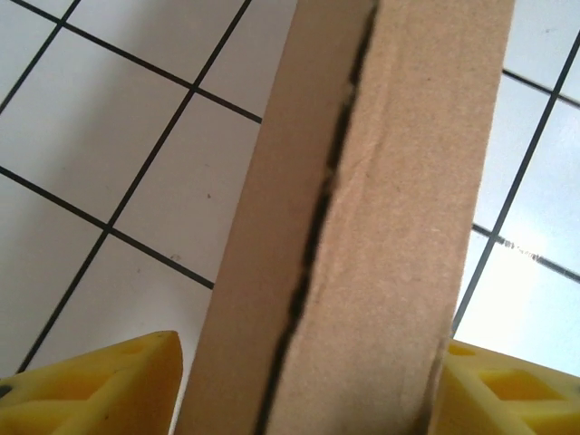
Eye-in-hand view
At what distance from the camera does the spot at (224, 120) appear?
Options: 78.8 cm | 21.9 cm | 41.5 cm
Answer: 21.9 cm
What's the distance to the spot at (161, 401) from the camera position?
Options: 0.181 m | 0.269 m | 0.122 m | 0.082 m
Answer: 0.082 m
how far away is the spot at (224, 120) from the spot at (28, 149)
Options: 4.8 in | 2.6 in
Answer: 4.8 in
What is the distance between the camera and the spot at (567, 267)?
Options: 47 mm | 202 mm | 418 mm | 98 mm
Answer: 202 mm
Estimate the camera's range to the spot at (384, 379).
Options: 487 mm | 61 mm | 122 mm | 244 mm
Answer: 61 mm
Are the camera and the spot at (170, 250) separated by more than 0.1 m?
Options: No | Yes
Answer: Yes
